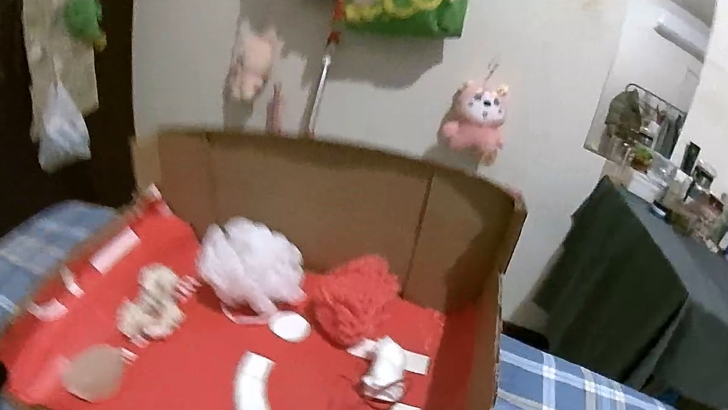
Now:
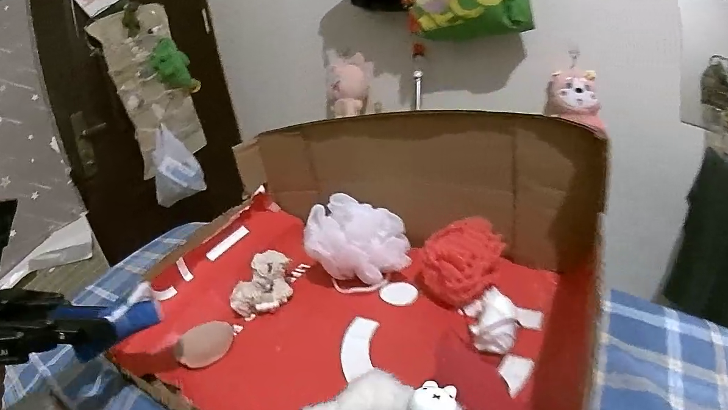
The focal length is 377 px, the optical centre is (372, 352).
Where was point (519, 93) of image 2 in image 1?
[424, 95]
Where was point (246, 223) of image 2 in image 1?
[136, 230]
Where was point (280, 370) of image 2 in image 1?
[176, 409]
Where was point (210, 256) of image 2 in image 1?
[99, 268]
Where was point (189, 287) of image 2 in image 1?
[78, 303]
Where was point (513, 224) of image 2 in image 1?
[409, 264]
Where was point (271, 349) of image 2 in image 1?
[164, 384]
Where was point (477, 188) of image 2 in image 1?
[379, 226]
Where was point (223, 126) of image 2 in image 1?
[117, 87]
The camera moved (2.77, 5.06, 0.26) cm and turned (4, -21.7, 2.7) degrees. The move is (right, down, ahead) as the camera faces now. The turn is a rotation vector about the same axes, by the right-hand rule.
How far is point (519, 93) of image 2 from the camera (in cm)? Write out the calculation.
Same point in image 1: (424, 95)
Lens distortion: too large to triangulate
Depth by eye ≈ 86.7 cm
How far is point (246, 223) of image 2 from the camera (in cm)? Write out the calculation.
Same point in image 1: (136, 230)
Lens distortion: too large to triangulate
Depth by eye ≈ 38.7 cm
